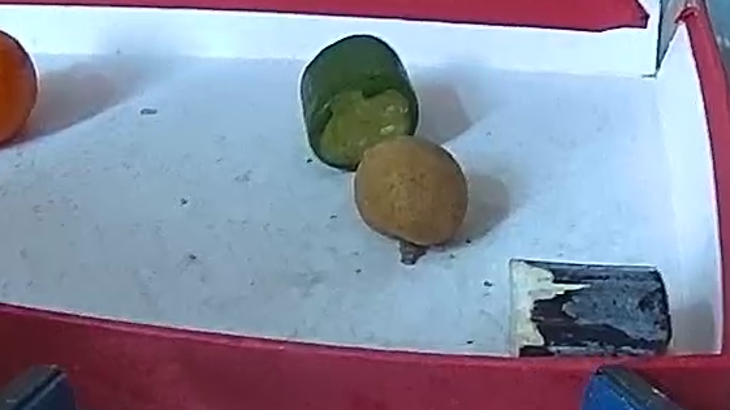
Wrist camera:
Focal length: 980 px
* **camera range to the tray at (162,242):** 26.1 cm.
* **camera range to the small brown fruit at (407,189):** 24.4 cm.
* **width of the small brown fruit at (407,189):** 2.8 cm.
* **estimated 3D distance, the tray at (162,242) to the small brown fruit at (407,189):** 6.9 cm.
